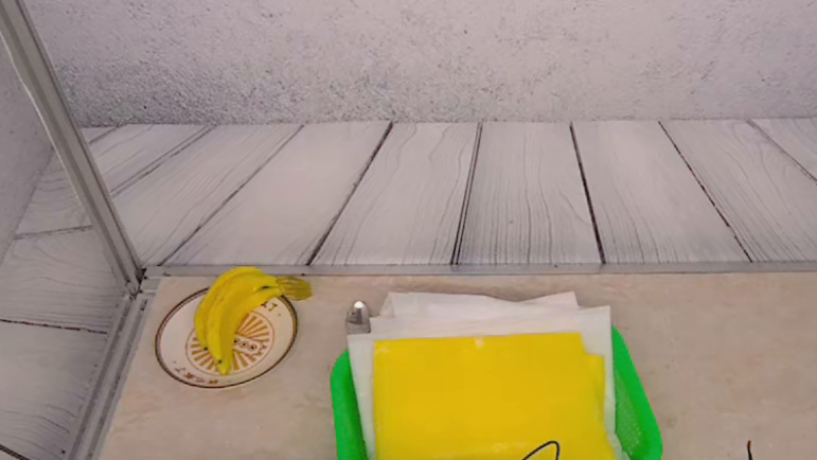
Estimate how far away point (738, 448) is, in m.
1.041
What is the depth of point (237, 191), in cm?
116.3
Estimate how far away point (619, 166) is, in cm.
113.8
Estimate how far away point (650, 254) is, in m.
1.263
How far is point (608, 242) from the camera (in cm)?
124.0
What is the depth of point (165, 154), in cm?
111.8
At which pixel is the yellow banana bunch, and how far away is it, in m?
(231, 293), 1.124 m
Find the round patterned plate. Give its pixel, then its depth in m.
(265, 338), 1.146 m
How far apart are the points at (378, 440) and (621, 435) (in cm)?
30.2
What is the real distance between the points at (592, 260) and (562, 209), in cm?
11.5
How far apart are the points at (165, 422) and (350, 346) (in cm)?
28.7
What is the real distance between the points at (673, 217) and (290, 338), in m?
0.593
